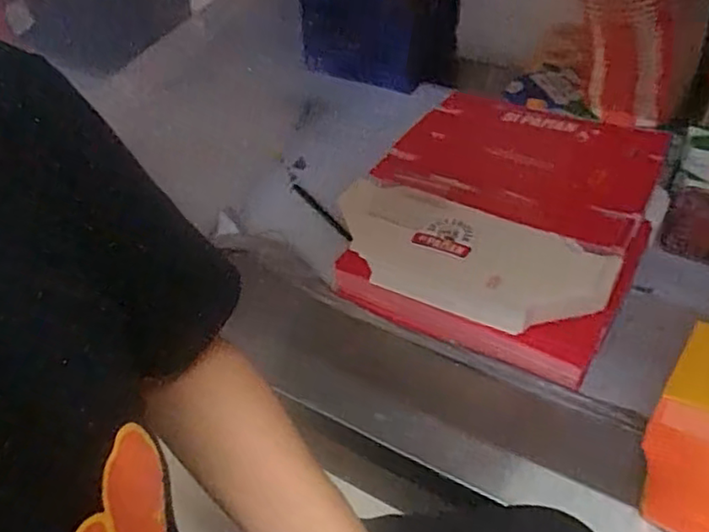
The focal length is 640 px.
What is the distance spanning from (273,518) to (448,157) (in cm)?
49.5

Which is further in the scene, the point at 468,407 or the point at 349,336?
the point at 349,336

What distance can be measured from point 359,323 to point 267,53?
0.472 meters

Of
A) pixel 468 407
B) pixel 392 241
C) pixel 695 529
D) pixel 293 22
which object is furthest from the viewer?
pixel 293 22

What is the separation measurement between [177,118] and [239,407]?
1.972ft

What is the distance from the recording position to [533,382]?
61.8 cm

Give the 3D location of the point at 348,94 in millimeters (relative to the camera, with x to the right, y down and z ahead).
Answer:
(-10, -262, 970)

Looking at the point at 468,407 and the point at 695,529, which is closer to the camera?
the point at 695,529

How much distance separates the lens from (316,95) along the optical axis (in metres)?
0.960

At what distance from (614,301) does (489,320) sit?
12.2 cm

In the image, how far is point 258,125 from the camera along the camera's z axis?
3.084 feet

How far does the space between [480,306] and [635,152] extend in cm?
28.7

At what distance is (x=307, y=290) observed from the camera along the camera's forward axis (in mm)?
730

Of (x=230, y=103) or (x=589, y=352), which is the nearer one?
(x=589, y=352)

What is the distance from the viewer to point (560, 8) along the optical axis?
0.928 m

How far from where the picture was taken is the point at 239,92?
3.116ft

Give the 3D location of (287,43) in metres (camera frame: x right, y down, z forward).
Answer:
(-0.100, -0.330, 0.945)

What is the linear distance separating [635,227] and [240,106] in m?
0.575

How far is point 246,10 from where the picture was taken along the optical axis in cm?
91.6

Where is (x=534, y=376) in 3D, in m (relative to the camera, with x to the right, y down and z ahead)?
(0.175, 0.107, 0.619)

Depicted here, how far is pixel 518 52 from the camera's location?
41.35 inches

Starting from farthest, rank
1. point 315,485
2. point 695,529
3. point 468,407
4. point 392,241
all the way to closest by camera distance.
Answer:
point 392,241
point 468,407
point 695,529
point 315,485

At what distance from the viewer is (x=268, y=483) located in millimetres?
421
